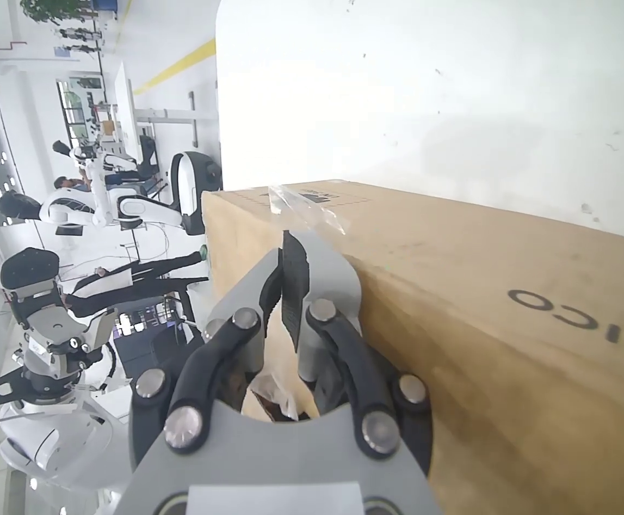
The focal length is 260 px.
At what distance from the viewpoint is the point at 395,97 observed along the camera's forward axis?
0.231m

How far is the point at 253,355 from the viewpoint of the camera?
8.2 centimetres

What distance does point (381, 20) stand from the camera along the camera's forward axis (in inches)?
8.51

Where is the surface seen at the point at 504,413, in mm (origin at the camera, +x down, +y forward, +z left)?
(45, 76, -56)

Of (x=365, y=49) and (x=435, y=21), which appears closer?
(x=435, y=21)

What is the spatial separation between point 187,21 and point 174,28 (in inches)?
17.46

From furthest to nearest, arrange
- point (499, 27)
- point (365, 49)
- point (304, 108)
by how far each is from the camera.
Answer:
point (304, 108), point (365, 49), point (499, 27)

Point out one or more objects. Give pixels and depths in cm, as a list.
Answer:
- box (495, 327): 7.6 cm

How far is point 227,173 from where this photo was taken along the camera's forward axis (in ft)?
1.831

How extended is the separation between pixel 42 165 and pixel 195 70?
561.9 centimetres

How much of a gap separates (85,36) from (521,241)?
7809 millimetres

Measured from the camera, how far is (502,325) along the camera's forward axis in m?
0.076

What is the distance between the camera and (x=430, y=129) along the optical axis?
0.710 ft

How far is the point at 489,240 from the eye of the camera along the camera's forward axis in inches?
5.25

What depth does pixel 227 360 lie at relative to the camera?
0.072 metres

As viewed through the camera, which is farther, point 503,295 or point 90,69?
point 90,69

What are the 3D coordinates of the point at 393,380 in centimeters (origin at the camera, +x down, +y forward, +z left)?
(3.5, 7.5, -2.2)
